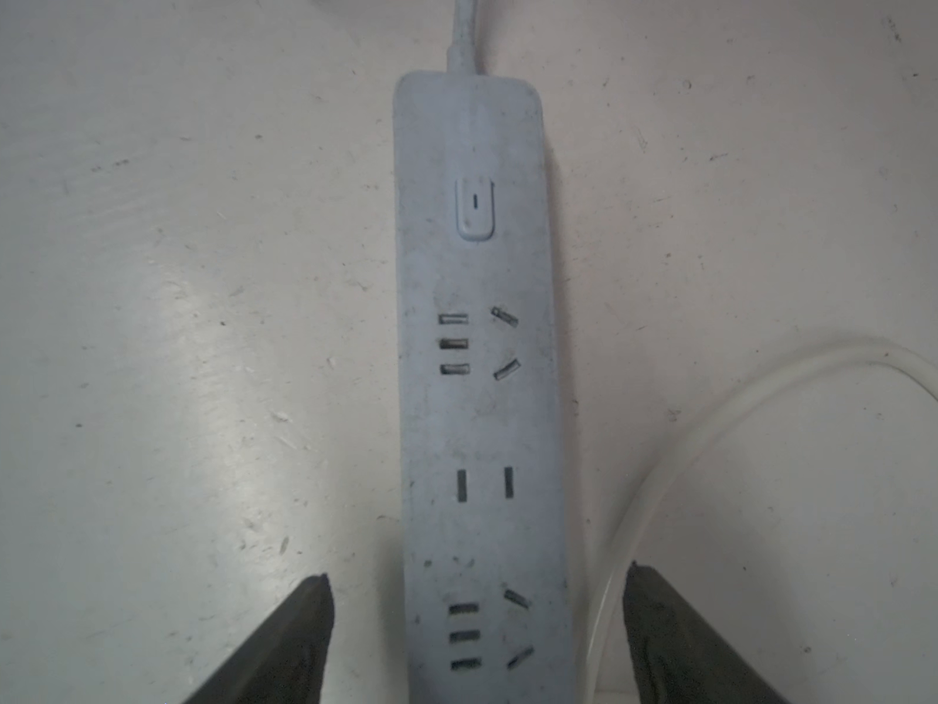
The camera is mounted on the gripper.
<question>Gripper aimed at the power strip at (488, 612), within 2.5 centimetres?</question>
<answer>yes</answer>
